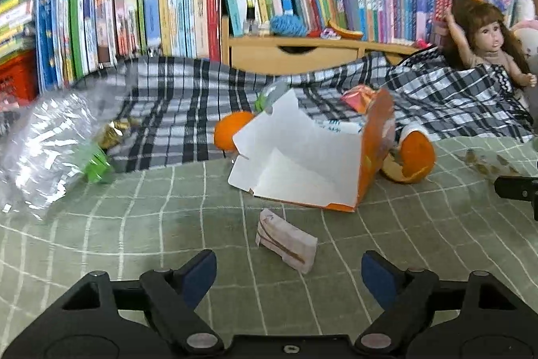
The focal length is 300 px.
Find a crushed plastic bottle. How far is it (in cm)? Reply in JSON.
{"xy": [42, 147], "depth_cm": 16.4}
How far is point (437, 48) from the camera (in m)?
0.493
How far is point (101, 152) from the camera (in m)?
0.234
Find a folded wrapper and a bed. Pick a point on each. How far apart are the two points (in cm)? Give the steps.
Folded wrapper: at (287, 244), depth ≈ 18.2 cm
Bed: at (93, 234), depth ≈ 18.0 cm
Offset in the image plane ≈ 14.1 cm
Depth offset = 18.2 - 18.0 = 0.2 cm
Distance = √(offset in the image plane² + depth offset²) = √(14.1² + 0.2²) = 14.1 cm
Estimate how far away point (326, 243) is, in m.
0.203
